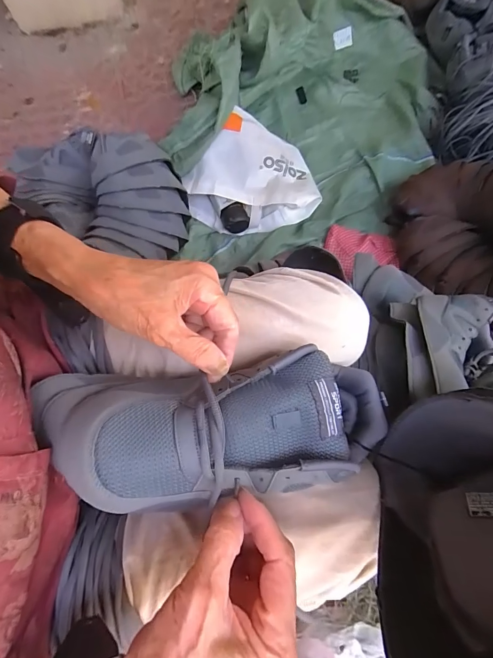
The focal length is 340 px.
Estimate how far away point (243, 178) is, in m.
0.737
